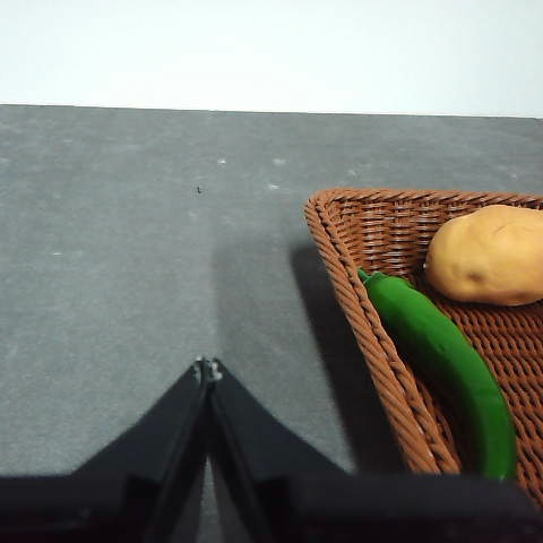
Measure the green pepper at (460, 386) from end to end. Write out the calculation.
Physical size ≈ 12.5 cm
Opposite edges: (389, 276), (515, 469)
Size in pixels = √((515 - 389)² + (469 - 276)²) = 230 px
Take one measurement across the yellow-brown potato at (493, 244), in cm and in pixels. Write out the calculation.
Physical size ≈ 6.4 cm
Opposite edges: (493, 205), (493, 303)
Size in pixels = 303 - 205 = 98 px
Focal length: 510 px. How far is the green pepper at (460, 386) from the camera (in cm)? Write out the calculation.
Depth = focal length × physical size / size in pixels = 510 × 12.5 / 230 = 27.7 cm
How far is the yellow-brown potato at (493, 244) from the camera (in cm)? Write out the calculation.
Depth = focal length × physical size / size in pixels = 510 × 6.4 / 98 = 33.3 cm
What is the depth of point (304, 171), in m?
0.562
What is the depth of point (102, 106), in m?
0.733
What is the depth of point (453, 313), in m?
0.335
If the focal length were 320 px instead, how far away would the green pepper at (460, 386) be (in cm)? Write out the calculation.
Depth = focal length × physical size / size in pixels = 320 × 12.5 / 230 = 17.4 cm
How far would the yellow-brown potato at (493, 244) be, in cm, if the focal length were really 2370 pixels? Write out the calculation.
Depth = focal length × physical size / size in pixels = 2370 × 6.4 / 98 = 154.8 cm
